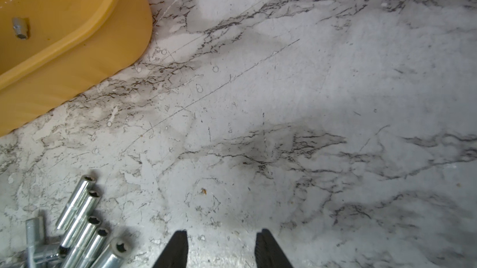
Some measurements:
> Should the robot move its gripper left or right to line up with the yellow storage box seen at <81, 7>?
left
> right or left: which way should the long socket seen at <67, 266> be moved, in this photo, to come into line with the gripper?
right
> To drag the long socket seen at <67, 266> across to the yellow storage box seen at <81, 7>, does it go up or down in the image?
up
